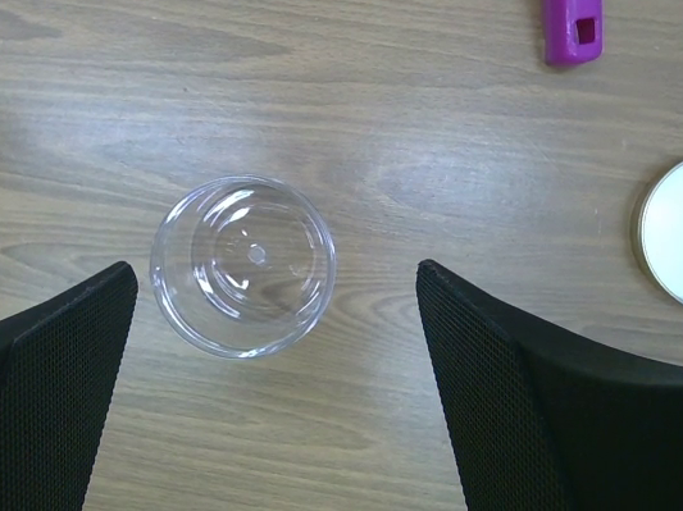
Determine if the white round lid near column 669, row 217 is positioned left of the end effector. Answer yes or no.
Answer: no
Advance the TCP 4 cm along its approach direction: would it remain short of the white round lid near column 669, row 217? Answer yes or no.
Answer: yes
